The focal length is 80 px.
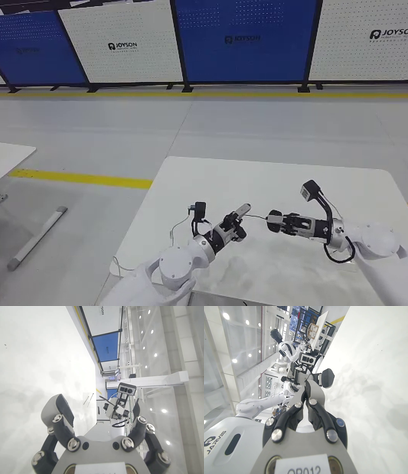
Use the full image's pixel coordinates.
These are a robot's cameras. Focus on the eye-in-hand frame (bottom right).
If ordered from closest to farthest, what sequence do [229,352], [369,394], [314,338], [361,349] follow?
1. [369,394]
2. [361,349]
3. [314,338]
4. [229,352]

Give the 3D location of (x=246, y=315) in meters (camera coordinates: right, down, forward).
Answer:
(-2.942, -3.372, 3.372)

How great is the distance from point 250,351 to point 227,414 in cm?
397.7

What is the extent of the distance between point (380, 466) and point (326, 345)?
2.24 m

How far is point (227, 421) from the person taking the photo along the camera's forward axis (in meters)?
0.34

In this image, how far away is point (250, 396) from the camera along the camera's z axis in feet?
16.72

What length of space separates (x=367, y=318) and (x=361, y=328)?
1.19 inches

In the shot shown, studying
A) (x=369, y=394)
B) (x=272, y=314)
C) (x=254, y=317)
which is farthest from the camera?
(x=272, y=314)

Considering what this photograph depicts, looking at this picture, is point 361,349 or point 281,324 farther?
point 281,324

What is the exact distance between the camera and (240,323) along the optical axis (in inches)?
128.04

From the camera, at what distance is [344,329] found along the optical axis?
1.281ft

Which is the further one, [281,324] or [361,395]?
[281,324]

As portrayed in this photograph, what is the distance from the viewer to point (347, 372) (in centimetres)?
29.5

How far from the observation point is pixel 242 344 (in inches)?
144.45

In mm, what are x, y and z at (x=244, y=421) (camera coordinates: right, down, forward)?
(-327, 186, 364)

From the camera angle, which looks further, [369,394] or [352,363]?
[352,363]

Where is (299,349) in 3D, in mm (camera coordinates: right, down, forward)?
(-145, -711, 1423)

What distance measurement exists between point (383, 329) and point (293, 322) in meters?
4.85

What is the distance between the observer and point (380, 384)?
17.9cm

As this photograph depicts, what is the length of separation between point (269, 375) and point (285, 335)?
3.10m

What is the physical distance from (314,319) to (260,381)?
16.643 ft

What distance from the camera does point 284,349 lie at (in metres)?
1.45

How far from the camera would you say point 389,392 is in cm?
15.9
